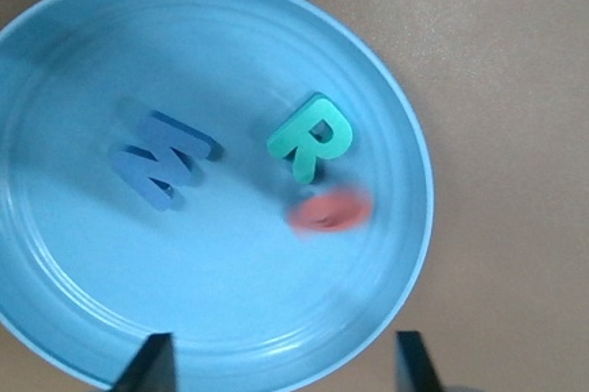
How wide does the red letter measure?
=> 1.8 centimetres
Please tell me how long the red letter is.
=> 3.5 centimetres
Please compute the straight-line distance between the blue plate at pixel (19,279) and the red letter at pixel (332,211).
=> 14.1 centimetres
